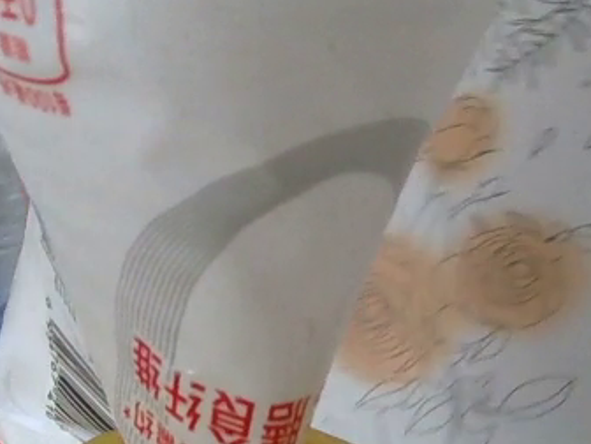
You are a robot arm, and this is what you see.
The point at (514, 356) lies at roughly 19 cm from the camera.
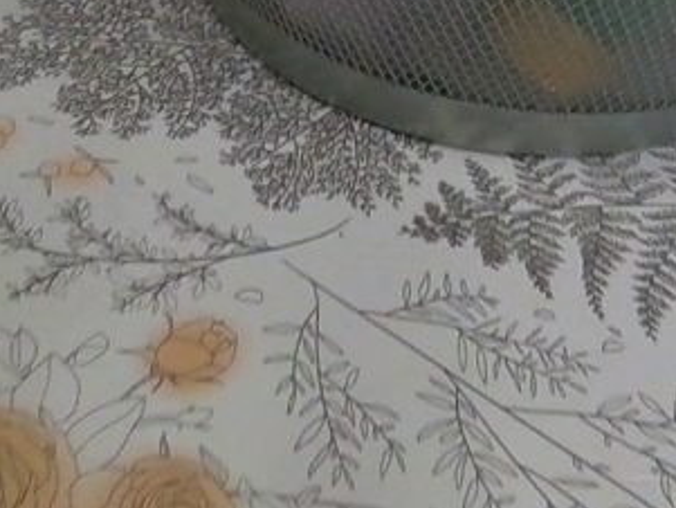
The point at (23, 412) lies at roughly 19 cm from the camera.
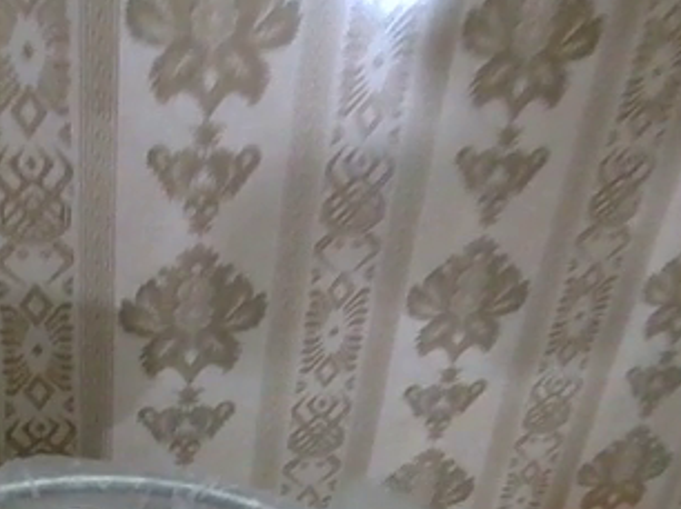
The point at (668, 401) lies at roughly 54 cm from the camera.
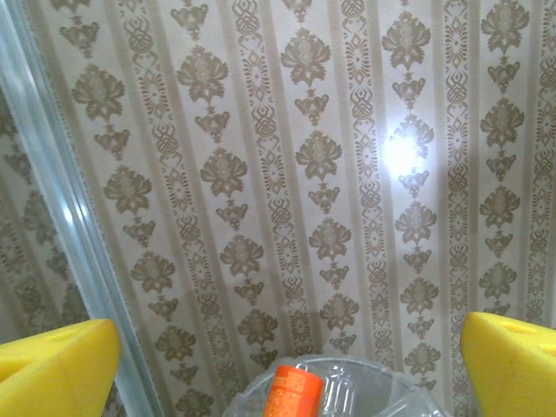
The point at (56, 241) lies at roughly 45 cm from the camera.
